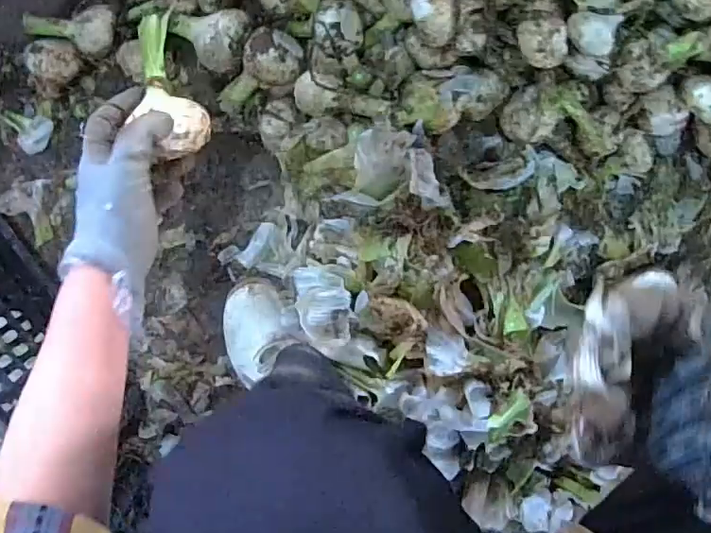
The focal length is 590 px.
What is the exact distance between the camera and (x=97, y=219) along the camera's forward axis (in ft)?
1.096

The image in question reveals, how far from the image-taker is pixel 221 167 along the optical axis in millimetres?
607

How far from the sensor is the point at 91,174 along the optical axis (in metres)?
0.351

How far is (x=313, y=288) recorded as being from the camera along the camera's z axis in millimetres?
548

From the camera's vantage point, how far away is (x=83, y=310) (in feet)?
1.045

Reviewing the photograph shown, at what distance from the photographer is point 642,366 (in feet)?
0.881

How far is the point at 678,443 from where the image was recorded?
0.263m
